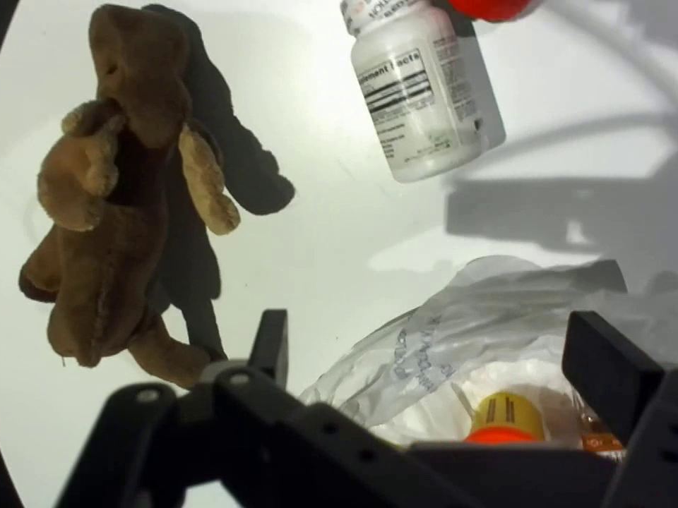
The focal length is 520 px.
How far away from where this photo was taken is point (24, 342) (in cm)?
41.7

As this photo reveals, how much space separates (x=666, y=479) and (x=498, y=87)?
0.206m

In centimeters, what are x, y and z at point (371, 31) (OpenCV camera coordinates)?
(1.3, -9.2, 21.5)

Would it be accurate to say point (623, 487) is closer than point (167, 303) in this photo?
Yes

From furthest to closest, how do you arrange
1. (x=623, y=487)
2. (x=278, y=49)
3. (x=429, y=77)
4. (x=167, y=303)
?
(x=167, y=303)
(x=278, y=49)
(x=429, y=77)
(x=623, y=487)

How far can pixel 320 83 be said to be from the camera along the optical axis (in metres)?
0.272

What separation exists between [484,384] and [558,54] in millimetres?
178

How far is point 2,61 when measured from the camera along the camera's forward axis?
32.7 cm

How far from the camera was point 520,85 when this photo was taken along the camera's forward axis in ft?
0.804

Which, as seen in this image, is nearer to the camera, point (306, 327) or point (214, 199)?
point (214, 199)

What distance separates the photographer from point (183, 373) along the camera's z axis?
1.070ft

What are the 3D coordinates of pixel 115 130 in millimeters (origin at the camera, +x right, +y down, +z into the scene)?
(-105, -58, 243)

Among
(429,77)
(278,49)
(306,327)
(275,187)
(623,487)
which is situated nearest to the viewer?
(623,487)

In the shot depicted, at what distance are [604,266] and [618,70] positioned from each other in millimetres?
94

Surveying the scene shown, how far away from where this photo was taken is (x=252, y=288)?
33.2 cm

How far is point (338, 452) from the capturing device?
8.5cm

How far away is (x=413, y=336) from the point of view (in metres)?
0.228

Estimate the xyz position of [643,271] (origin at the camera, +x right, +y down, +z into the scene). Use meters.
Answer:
(0.150, 0.009, 0.259)

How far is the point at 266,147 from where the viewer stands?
294 millimetres

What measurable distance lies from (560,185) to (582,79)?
0.049m

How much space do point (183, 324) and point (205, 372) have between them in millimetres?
45

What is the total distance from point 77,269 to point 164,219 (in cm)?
5.6

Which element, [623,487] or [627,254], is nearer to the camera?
[623,487]
